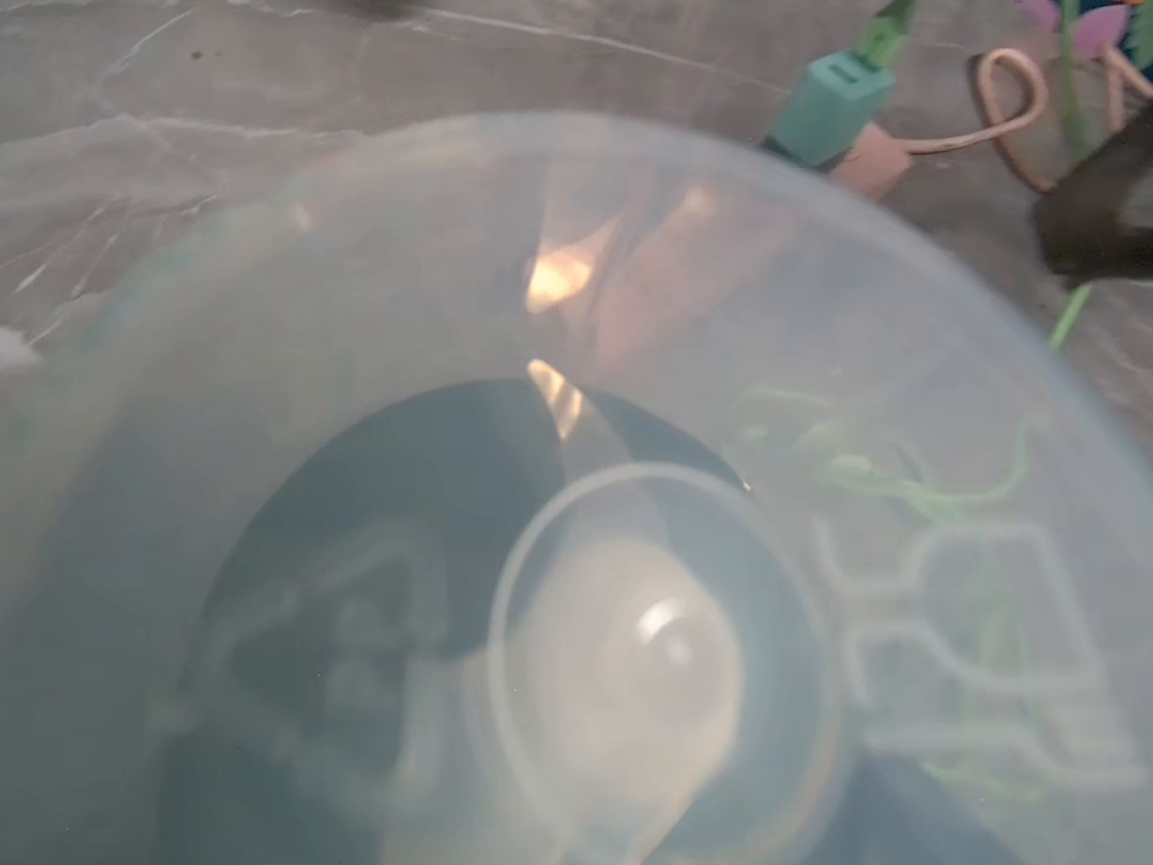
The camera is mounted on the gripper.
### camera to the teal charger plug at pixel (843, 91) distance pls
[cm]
I'd say 26.3cm.

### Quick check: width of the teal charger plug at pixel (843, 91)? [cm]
Close to 3.6cm.

